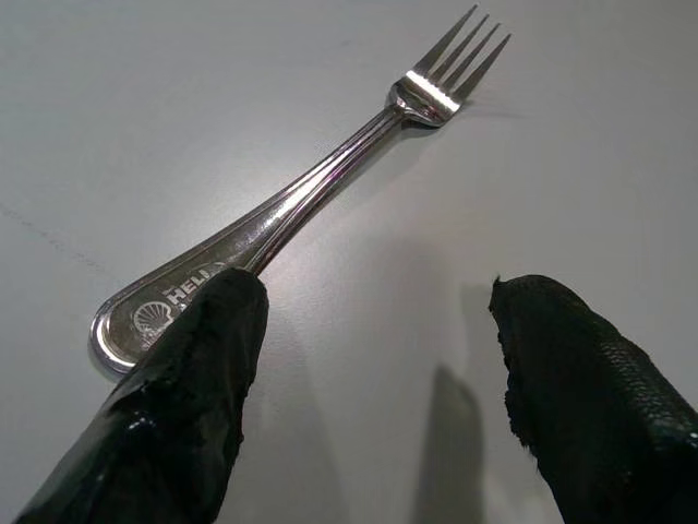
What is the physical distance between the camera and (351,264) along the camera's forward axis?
12.9 cm

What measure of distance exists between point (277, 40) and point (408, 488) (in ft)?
0.482

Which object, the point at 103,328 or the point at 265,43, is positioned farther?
the point at 265,43

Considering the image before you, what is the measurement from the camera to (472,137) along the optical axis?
0.160 meters

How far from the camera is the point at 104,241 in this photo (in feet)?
0.382

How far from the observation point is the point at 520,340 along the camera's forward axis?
0.087 metres

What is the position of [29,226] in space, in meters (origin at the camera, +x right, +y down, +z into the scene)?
(-0.083, -0.008, 0.113)

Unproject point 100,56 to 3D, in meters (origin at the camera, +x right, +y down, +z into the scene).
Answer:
(-0.079, -0.063, 0.138)

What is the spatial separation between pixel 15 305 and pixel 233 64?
96mm

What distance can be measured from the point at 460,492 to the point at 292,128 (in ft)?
0.380

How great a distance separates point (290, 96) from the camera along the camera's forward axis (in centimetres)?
14.8

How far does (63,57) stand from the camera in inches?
5.31

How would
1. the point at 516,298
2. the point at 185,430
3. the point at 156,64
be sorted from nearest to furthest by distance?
the point at 185,430, the point at 516,298, the point at 156,64

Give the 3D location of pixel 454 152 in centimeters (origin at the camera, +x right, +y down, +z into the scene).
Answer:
(3.6, -3.7, 15.5)

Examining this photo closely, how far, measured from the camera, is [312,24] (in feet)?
0.527

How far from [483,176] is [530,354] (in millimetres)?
86

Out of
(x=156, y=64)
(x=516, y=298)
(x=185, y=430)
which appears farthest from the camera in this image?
(x=156, y=64)

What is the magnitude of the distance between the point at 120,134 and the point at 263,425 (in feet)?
0.306

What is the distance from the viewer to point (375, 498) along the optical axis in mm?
106

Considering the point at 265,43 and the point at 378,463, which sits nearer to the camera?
the point at 378,463

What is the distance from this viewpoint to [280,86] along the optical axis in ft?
0.486

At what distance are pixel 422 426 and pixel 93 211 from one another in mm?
106

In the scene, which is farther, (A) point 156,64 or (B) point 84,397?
(A) point 156,64
